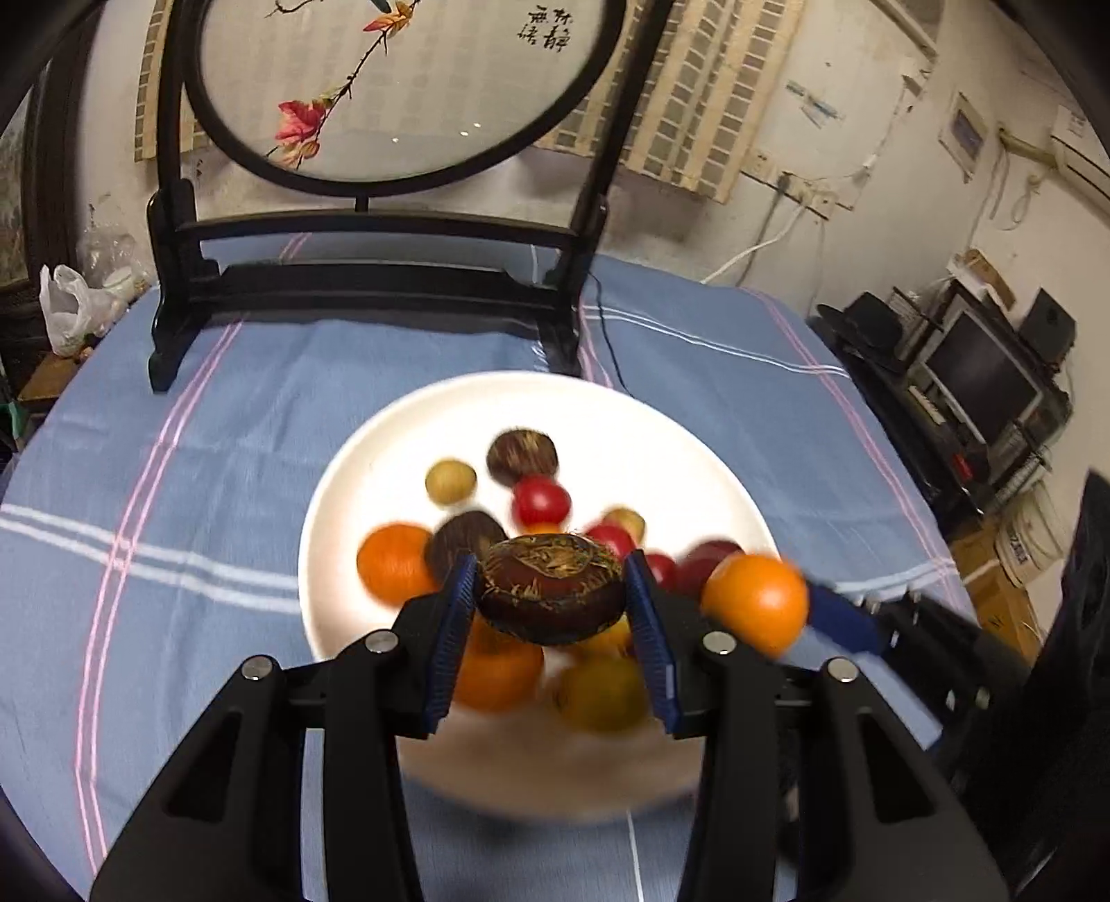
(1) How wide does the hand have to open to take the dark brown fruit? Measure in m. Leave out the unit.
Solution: 0.038
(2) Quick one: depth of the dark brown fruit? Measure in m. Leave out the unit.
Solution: 0.101
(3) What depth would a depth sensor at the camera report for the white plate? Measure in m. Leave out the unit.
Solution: 0.273
